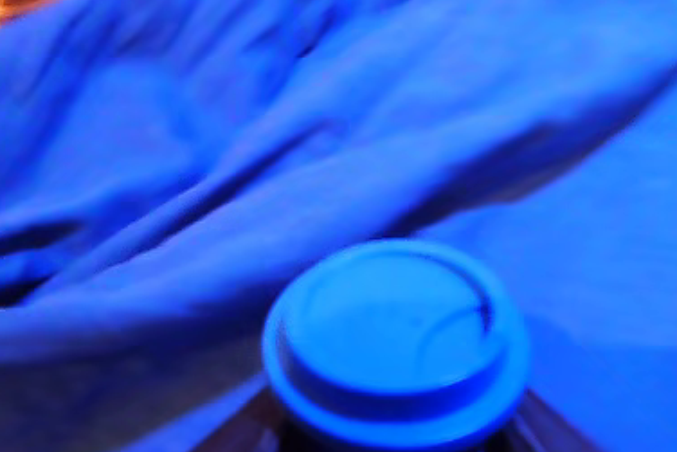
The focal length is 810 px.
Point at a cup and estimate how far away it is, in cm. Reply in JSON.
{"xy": [397, 350], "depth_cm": 9.5}
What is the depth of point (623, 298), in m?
0.238
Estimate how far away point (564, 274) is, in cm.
24.3
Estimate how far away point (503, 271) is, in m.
0.240
